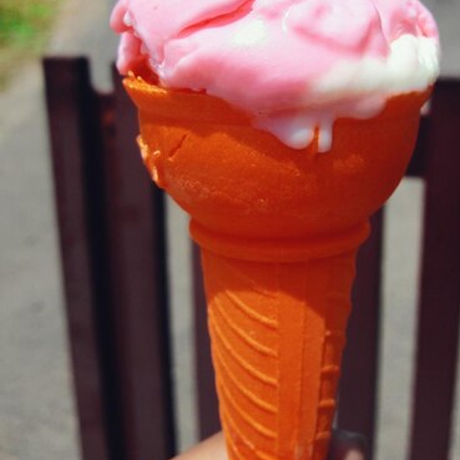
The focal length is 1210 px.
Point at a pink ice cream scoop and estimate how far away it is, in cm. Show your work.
Position in the image: (281, 21)
Edge pixels: (116, 6), (438, 39)
Size in the image = sqrt((438 - 116)^2 + (39 - 6)^2) = 324 px
True size ≈ 6.3 cm
Depth = focal length * true size / size in the image = 1210 * 6.3 / 324 = 23.5 cm
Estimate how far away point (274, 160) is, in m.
0.235
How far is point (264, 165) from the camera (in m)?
0.235
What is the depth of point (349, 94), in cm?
23.3
